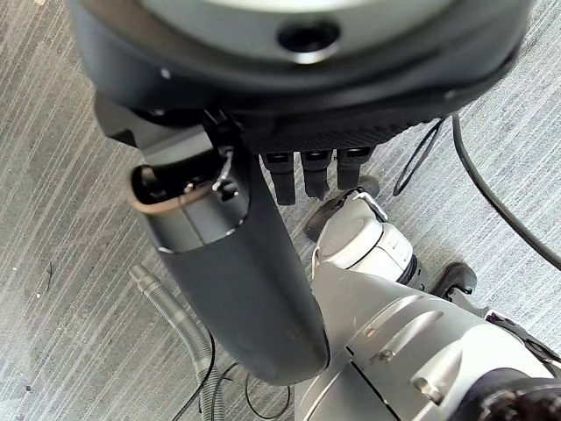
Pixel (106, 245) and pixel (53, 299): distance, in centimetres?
26.6 cm

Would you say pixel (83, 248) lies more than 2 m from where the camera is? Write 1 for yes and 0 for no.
0

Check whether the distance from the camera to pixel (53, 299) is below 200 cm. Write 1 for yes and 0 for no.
1

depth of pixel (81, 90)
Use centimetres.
66.3 cm

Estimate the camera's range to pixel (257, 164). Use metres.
0.076 m

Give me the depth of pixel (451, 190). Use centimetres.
57.3 cm

